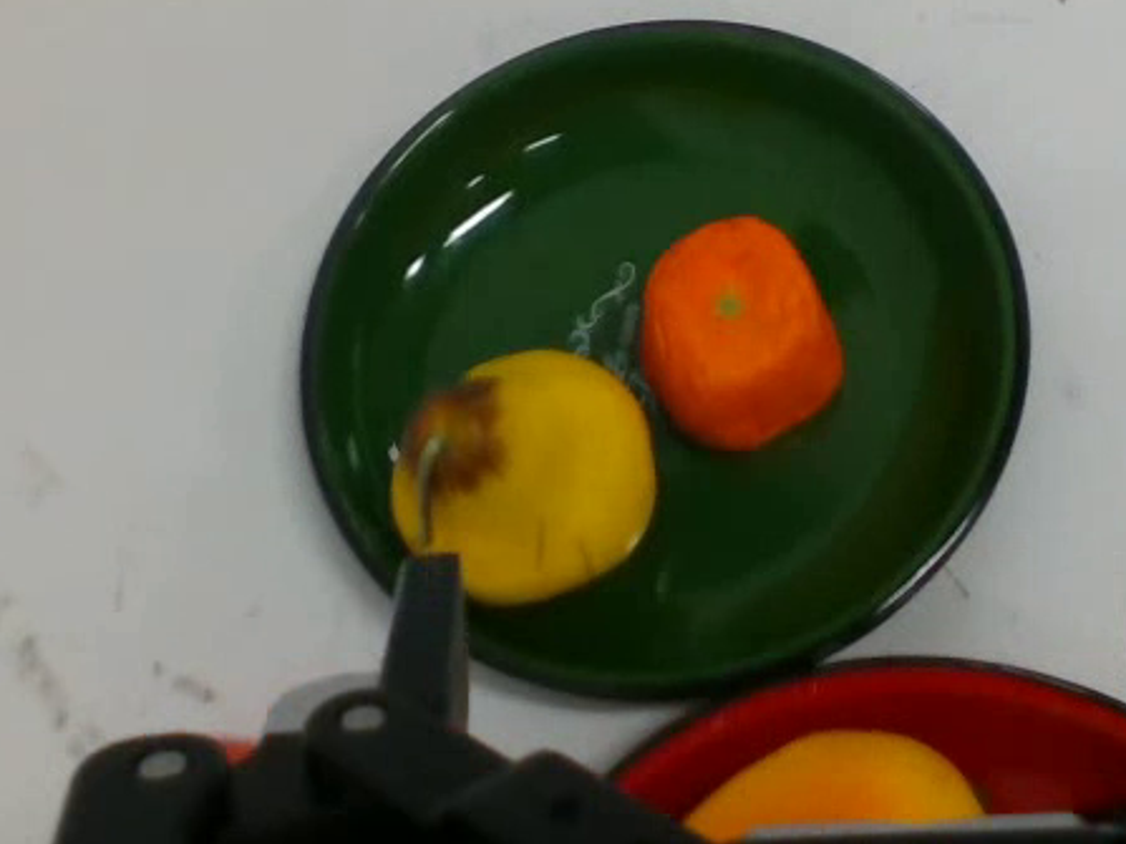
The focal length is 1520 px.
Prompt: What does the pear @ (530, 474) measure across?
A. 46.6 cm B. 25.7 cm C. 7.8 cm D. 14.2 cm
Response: C

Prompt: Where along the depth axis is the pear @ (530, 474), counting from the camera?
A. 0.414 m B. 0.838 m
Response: A

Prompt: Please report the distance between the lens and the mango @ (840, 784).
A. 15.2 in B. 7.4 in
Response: A

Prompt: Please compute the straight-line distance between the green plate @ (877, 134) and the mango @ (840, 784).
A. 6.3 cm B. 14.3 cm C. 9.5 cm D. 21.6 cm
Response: D

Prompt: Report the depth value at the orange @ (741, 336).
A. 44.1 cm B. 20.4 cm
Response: A

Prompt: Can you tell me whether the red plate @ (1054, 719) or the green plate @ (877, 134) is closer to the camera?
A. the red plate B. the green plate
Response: A

